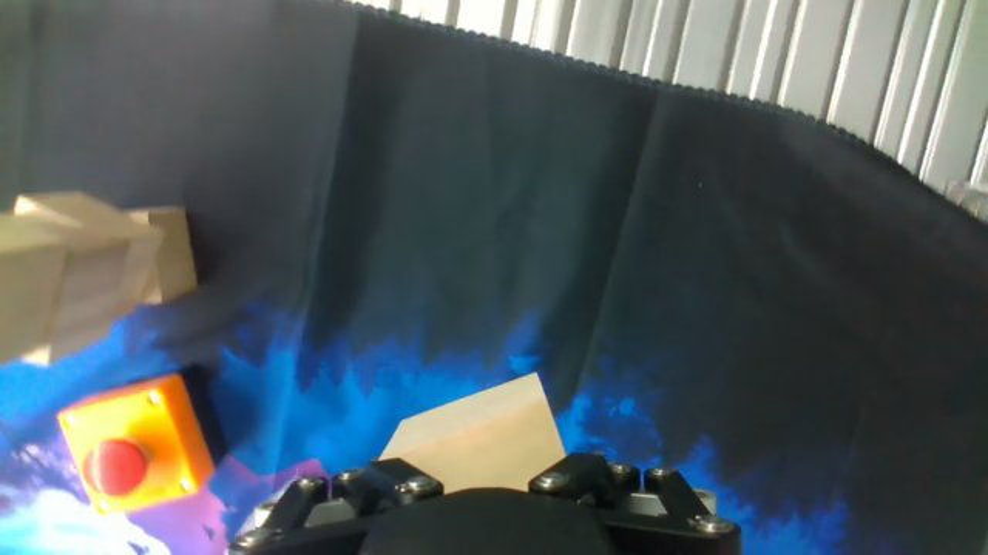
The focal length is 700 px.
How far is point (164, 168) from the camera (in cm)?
50.2
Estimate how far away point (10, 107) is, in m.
0.49
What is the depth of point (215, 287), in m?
0.51
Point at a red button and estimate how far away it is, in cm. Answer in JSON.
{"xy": [115, 464], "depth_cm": 44.6}
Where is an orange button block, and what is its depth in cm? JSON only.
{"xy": [131, 430], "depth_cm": 46.4}
